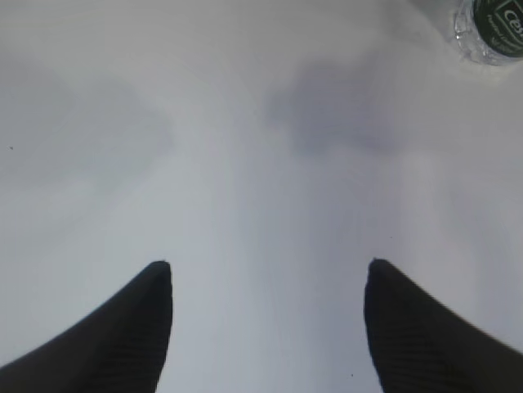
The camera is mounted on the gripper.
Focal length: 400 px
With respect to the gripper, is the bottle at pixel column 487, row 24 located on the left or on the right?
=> I'm going with right.
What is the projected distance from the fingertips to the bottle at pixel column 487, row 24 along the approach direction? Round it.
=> About 0.17 meters, forward only.
